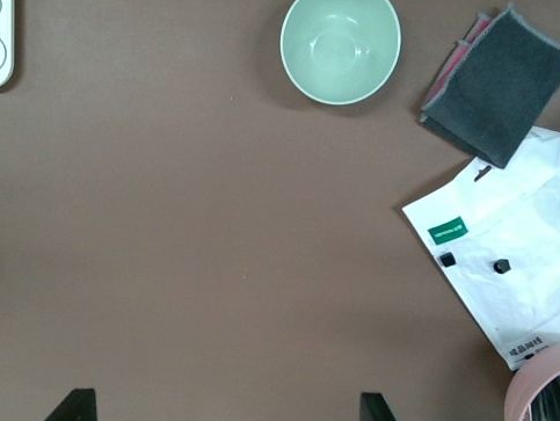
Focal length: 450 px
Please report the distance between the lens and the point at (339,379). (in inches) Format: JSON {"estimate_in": 23.0}
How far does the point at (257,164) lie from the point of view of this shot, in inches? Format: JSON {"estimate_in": 21.1}
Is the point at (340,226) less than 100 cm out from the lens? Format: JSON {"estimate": true}
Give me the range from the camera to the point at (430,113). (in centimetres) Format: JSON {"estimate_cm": 50.7}
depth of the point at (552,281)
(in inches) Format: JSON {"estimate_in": 21.8}
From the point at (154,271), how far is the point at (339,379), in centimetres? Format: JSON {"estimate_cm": 27.9}
